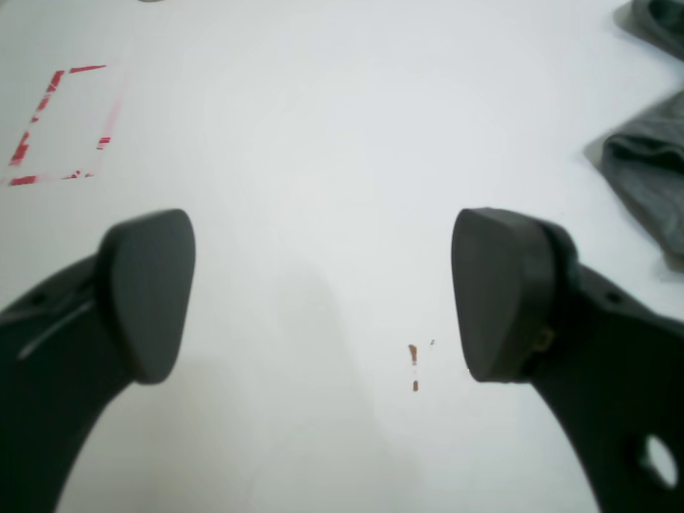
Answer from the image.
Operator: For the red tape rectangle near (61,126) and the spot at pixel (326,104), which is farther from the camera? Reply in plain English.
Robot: Between the red tape rectangle near (61,126) and the spot at pixel (326,104), the object deeper in the scene is the red tape rectangle near (61,126).
